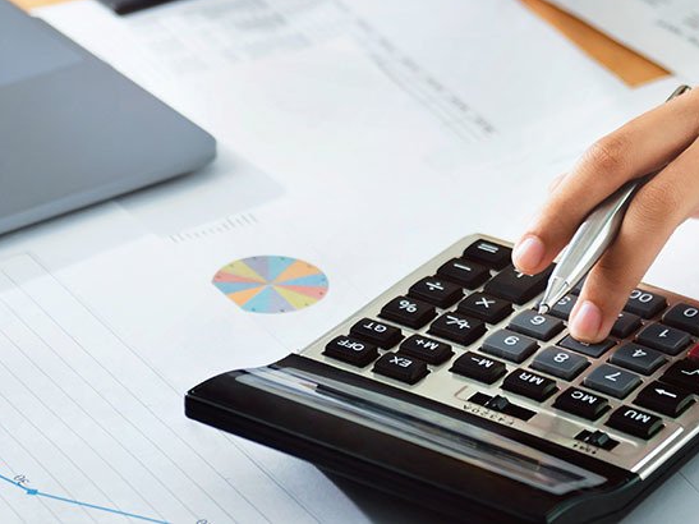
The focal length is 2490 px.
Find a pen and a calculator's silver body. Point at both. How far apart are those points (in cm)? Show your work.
Pen: at (592, 238), depth ≈ 84.7 cm
Calculator's silver body: at (568, 423), depth ≈ 80.1 cm
Offset across the image ≈ 5.8 cm
Depth offset = 84.7 − 80.1 = 4.6 cm
Straight-line distance = √(offset across the image² + depth offset²) = √(5.8² + 4.6²) = 7.4 cm
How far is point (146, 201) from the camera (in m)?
0.946
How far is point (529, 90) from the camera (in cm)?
104.0
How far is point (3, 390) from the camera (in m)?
0.836
